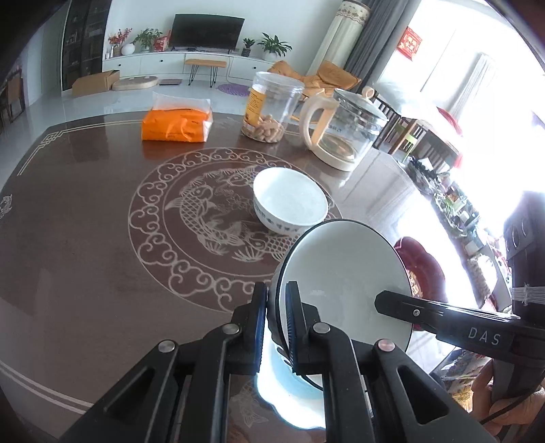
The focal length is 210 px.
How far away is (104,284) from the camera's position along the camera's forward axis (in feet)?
0.598

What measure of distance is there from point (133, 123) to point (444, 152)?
339.9cm

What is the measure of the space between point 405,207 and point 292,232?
419 mm

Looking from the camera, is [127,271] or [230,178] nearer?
[127,271]

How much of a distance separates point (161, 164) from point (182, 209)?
11.4 centimetres

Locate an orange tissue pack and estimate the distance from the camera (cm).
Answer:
(174, 124), 33.5 cm

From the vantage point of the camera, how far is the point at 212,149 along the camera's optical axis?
380 millimetres

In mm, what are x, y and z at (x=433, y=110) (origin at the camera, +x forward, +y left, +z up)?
(1289, -1491, 1170)

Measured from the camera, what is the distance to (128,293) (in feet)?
0.622

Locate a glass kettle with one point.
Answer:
(344,133)

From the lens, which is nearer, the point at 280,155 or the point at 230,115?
the point at 280,155

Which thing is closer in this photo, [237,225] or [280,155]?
[237,225]

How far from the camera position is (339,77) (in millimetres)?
1651

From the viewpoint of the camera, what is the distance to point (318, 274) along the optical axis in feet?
0.438

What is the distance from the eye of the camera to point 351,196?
43.2 cm

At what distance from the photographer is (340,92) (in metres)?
0.377

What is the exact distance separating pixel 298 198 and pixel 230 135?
0.241 m

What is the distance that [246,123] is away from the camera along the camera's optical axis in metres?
0.417

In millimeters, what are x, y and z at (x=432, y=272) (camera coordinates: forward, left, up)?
(324, -308, -74)

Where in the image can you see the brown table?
(85, 222)
